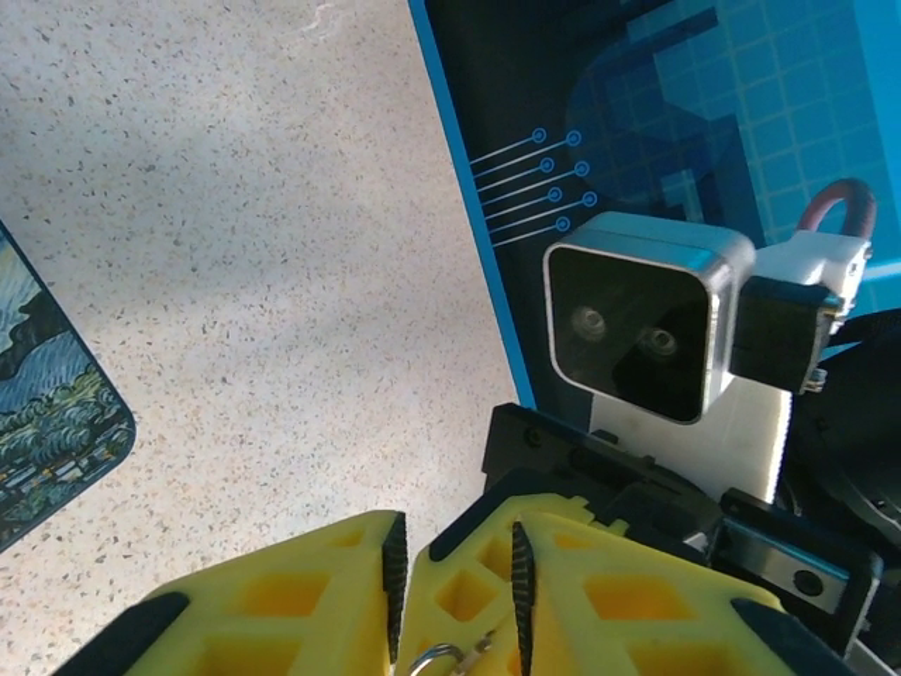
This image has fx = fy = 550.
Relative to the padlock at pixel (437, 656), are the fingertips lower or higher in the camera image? higher
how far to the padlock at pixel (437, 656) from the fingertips approx. 2.8 cm
